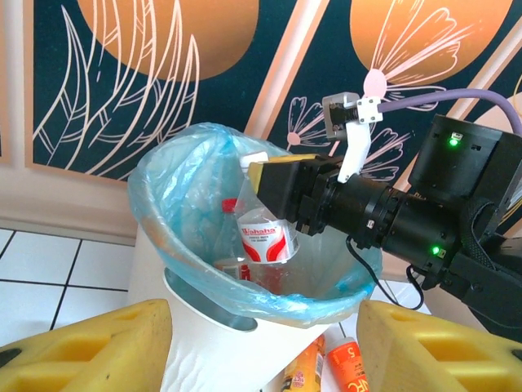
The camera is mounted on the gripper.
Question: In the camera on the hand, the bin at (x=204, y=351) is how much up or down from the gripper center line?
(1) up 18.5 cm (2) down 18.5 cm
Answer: 2

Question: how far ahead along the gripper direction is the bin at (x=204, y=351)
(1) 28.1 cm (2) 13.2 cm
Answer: 2

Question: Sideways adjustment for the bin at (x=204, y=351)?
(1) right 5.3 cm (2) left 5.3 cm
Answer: 2

